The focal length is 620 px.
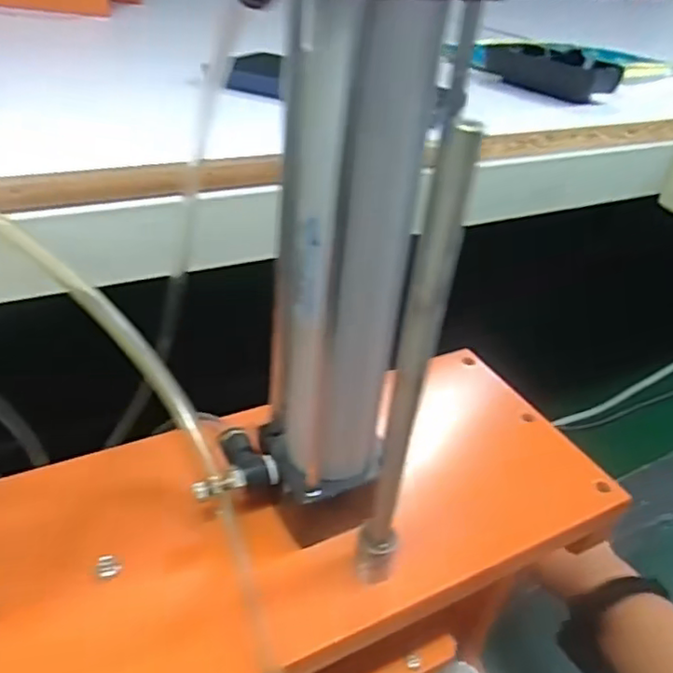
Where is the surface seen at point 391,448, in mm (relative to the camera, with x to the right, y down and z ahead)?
(19, 39, 216)

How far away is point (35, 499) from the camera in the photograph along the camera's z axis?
240mm

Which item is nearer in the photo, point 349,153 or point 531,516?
point 349,153

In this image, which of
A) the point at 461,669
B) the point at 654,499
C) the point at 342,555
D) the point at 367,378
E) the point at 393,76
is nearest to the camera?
the point at 393,76

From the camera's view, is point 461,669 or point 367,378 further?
point 461,669

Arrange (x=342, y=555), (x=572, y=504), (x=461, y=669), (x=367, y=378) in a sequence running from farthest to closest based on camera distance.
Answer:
1. (x=461, y=669)
2. (x=572, y=504)
3. (x=342, y=555)
4. (x=367, y=378)

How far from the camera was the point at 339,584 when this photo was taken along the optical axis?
230 mm

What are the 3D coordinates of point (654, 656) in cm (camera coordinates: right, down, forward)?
(21.4, 21.6, 41.8)

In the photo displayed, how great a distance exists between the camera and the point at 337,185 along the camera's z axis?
16.5 cm

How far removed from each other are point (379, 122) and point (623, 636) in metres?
0.433

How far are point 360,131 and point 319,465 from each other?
120 millimetres

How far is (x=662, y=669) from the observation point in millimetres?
411

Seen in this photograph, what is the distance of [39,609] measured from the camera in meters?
0.214

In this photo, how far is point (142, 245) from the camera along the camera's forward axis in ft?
1.052

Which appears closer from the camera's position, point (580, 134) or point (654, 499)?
point (580, 134)

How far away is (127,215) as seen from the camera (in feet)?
1.030

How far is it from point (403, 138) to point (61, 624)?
0.641 feet

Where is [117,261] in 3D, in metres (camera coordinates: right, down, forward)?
(-0.112, -0.039, 0.318)

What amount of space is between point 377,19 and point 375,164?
0.113ft

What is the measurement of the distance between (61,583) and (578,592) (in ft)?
1.400

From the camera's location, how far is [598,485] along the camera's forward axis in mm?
283

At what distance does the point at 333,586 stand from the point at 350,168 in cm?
15.2

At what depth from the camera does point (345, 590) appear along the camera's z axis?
22.8 centimetres
